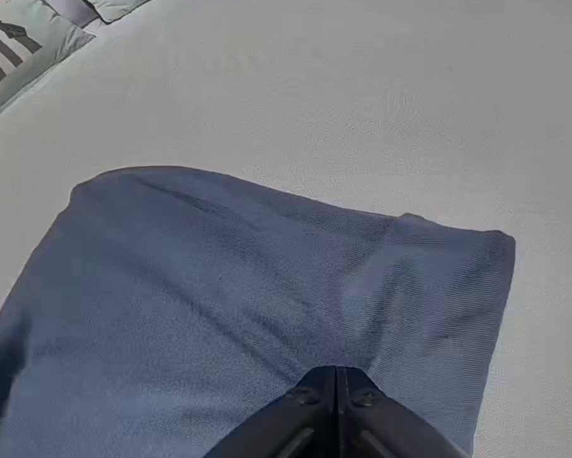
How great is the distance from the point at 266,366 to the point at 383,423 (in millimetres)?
61

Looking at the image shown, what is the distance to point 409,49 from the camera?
0.948 ft

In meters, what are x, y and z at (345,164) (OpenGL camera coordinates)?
(0.034, 0.038, -0.205)

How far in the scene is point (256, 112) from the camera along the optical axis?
268 millimetres

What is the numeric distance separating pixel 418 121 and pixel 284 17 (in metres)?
0.309

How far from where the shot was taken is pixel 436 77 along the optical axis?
0.248m

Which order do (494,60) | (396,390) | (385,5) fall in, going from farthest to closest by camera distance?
(385,5)
(494,60)
(396,390)

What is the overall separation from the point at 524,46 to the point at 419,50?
0.360 feet

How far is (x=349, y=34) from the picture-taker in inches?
13.23

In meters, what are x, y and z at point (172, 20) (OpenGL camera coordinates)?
(-0.220, 0.374, -0.569)

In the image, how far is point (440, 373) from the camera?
11.3 centimetres

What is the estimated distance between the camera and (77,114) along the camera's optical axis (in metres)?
0.381

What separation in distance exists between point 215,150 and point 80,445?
0.647ft

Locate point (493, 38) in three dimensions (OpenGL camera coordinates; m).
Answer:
(0.200, 0.191, -0.281)

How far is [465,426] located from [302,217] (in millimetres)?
119

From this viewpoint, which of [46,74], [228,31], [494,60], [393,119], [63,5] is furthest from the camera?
[63,5]

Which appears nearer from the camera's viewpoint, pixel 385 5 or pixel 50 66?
pixel 385 5

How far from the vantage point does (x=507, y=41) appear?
0.275 m

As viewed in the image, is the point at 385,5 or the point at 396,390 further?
the point at 385,5

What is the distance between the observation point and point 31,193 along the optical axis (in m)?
0.288

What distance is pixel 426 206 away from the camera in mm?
170

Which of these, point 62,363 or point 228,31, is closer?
point 62,363

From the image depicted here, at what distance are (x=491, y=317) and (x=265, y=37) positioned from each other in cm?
38.2
